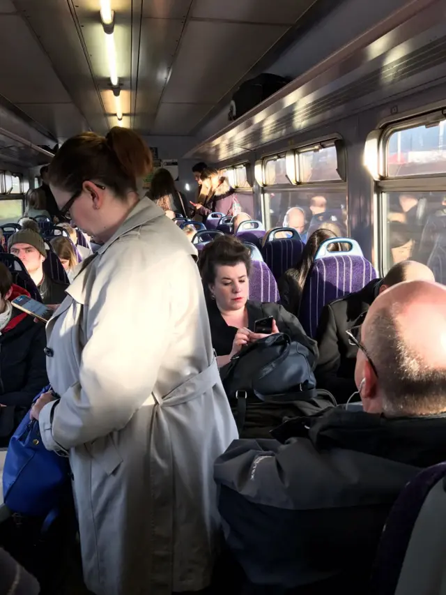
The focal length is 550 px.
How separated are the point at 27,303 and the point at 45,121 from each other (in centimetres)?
1079

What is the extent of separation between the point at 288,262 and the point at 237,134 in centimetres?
290

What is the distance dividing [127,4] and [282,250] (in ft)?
8.51

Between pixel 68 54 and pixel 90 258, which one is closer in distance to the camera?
pixel 90 258

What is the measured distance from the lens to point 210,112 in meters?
10.5

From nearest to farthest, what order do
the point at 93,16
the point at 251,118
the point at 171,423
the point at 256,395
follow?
the point at 171,423 < the point at 256,395 < the point at 93,16 < the point at 251,118

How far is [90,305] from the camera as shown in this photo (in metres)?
1.42

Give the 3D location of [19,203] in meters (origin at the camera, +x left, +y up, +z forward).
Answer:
(4.62, 2.13, 12.40)

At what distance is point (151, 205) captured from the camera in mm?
1603

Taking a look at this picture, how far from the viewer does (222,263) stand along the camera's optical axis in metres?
2.80

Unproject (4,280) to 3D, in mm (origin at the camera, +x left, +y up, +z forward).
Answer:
(1079, 83, 2705)

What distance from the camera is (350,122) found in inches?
190

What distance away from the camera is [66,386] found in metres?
1.55

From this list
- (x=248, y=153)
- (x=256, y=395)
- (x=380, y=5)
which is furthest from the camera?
(x=248, y=153)

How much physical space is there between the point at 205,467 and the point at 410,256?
3.38m

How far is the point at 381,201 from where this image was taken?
15.3ft

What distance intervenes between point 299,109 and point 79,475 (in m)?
4.39

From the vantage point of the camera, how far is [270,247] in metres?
5.51

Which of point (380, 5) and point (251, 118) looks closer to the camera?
point (380, 5)

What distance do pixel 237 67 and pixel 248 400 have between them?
516cm

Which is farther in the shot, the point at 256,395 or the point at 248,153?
the point at 248,153

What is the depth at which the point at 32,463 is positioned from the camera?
179cm

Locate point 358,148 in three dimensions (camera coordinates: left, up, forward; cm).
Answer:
(-117, 128, 473)
